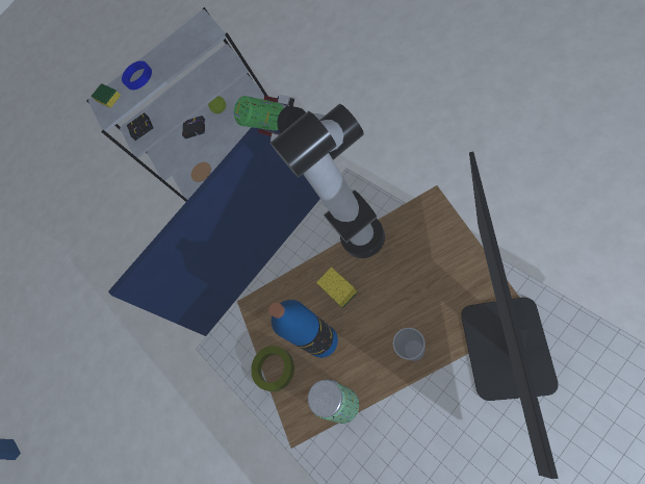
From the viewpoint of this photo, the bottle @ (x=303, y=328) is 4 ft away.
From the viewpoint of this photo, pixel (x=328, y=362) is 4 ft away.
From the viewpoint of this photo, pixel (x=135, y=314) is 8 ft away.
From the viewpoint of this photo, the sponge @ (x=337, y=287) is 4 ft away.
